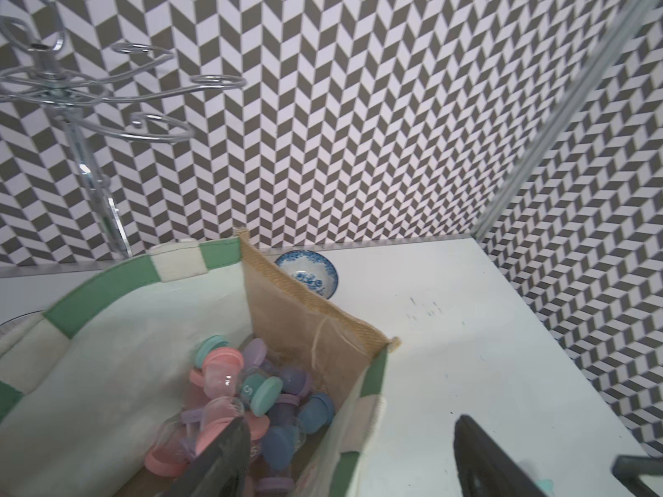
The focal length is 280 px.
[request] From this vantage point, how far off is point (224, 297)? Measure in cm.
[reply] Roughly 30.7 cm
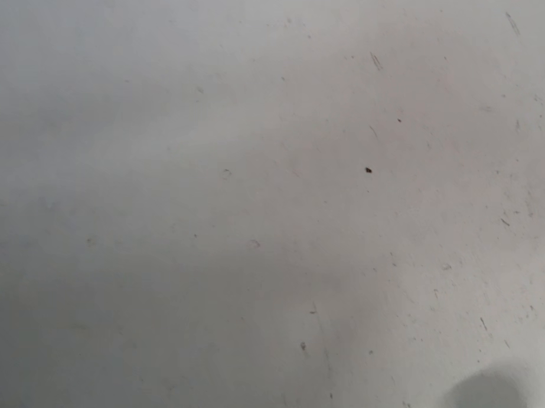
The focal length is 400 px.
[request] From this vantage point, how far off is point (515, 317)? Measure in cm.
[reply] Roughly 17.4 cm
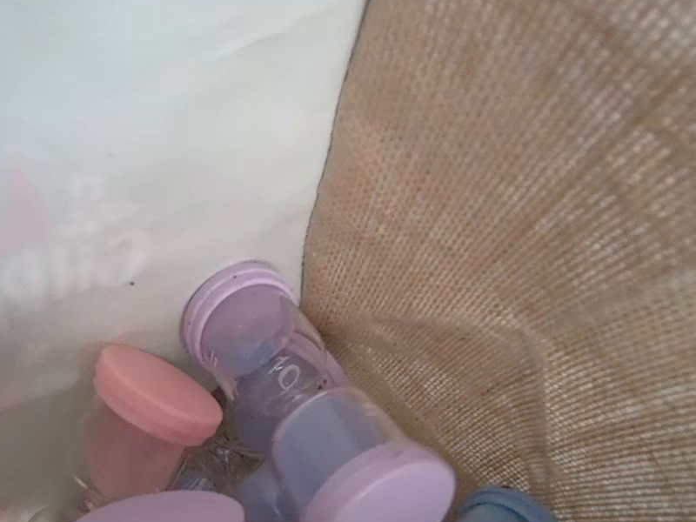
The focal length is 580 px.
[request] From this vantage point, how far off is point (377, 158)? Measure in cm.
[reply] Roughly 15.7 cm
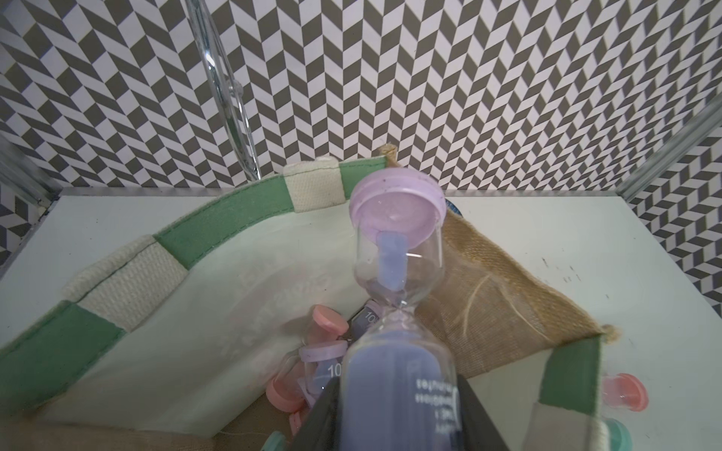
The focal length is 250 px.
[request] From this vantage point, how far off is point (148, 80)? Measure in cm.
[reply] Roughly 33.8 cm
